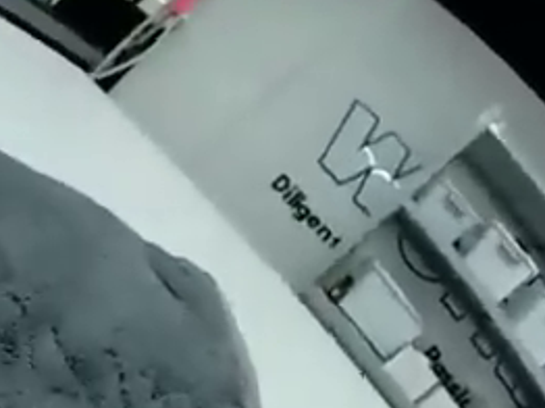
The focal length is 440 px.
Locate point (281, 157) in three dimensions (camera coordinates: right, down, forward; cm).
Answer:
(5.7, -27.5, 256.6)

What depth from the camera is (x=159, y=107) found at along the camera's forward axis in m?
2.607

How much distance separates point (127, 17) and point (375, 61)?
195.5cm

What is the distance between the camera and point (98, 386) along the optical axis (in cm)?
9.4

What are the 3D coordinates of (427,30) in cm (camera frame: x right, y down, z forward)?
(97.5, -115.0, 253.8)

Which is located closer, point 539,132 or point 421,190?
point 421,190

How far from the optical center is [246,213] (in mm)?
2563

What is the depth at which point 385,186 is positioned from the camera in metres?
2.475

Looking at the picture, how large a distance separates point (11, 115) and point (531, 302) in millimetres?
2020

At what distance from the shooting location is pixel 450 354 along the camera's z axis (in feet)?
7.468

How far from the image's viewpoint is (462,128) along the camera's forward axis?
246.0cm

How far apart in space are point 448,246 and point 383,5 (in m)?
1.645

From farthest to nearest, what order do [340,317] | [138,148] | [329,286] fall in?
[329,286], [340,317], [138,148]

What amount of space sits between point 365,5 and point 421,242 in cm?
150.2

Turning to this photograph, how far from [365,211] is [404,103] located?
70.8 centimetres

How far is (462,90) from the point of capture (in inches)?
97.79

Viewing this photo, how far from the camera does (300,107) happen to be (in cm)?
257.0

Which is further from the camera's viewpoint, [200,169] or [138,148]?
[200,169]

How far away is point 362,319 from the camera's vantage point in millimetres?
2019

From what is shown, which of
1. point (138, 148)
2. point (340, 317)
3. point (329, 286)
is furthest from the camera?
point (329, 286)

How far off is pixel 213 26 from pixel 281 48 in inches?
17.46

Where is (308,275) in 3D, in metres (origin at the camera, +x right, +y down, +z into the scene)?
(0.208, 0.404, 2.481)

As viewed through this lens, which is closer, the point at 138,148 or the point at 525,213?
the point at 138,148
